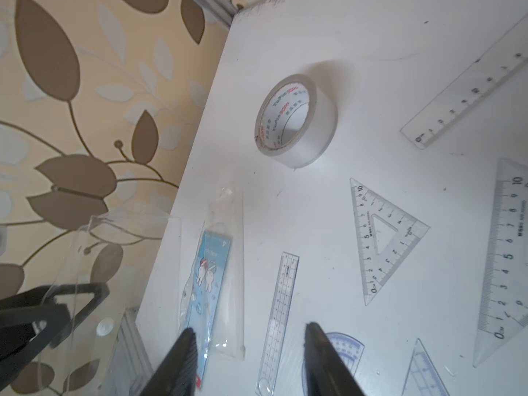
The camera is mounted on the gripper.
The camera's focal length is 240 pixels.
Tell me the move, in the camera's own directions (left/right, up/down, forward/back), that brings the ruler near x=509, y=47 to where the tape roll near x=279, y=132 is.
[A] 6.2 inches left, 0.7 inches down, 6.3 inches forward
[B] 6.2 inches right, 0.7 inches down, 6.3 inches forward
A
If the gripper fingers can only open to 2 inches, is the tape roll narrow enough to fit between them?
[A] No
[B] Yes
A
